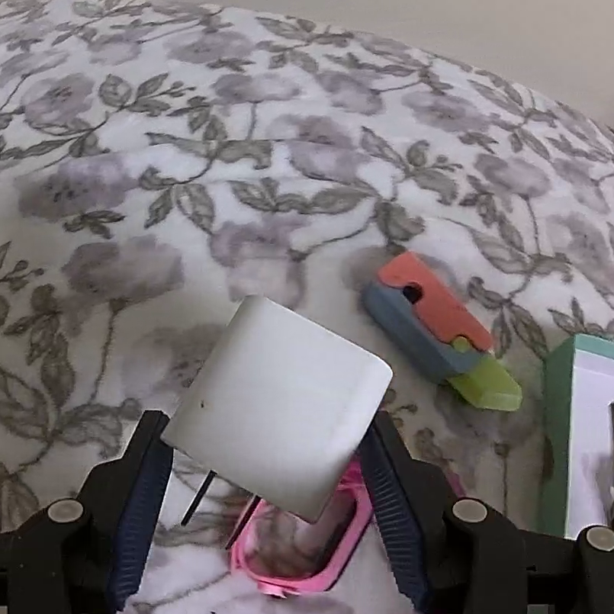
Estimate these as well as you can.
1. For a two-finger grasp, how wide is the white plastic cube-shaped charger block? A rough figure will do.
41 millimetres
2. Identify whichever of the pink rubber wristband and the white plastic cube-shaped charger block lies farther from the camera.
the pink rubber wristband
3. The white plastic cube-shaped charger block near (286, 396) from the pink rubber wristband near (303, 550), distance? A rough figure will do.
121 millimetres
